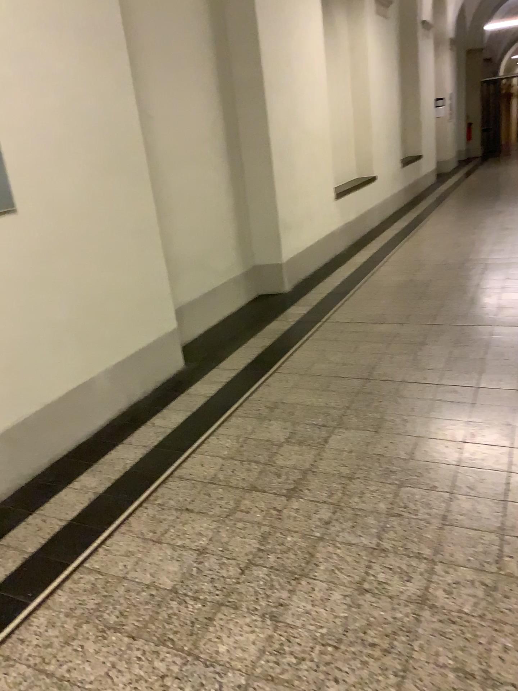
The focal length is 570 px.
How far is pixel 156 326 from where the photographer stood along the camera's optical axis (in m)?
3.72

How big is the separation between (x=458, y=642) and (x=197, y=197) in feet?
12.2

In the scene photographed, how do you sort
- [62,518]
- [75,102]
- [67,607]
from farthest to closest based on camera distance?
1. [75,102]
2. [62,518]
3. [67,607]

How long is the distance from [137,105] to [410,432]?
2695 mm

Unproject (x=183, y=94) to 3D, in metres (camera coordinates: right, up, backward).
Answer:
(-0.56, 1.83, -4.31)

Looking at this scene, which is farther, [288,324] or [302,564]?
[288,324]

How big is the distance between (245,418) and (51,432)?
100 centimetres

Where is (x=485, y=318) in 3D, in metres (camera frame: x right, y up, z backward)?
(1.63, 0.14, -4.11)

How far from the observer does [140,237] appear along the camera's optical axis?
3.54 metres

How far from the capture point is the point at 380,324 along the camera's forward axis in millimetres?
4266

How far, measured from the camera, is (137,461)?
2.80 metres

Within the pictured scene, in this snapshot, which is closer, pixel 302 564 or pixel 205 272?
pixel 302 564

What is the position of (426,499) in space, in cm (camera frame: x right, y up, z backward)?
(66, -63, -226)

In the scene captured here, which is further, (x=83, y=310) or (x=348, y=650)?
(x=83, y=310)

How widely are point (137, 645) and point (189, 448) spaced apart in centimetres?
118

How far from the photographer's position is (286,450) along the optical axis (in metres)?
2.74

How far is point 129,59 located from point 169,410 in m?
2.26

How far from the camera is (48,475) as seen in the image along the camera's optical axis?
2.77 meters

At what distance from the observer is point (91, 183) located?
310 cm

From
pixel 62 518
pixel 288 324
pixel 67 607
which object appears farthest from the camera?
pixel 288 324

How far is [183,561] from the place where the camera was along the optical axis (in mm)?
2076

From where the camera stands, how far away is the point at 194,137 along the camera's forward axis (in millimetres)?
4477

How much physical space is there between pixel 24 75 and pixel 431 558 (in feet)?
8.77
